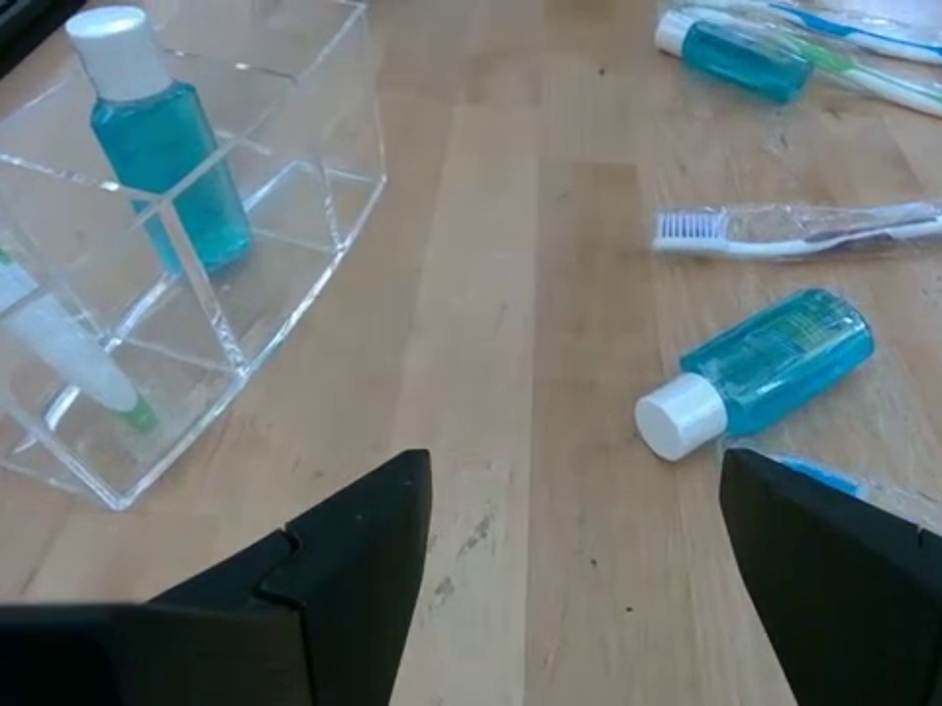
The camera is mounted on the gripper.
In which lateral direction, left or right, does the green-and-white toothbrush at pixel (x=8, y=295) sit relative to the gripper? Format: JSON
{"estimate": "left"}
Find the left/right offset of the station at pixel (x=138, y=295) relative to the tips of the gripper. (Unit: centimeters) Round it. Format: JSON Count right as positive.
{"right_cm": -16}
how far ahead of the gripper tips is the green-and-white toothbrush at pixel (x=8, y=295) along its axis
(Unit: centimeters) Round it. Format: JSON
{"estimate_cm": 7}
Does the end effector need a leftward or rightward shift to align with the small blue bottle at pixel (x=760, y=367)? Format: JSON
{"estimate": "right"}
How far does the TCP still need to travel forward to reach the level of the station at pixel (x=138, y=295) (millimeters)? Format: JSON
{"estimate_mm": 146}
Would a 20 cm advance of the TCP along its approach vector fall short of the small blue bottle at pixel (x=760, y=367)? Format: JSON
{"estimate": false}
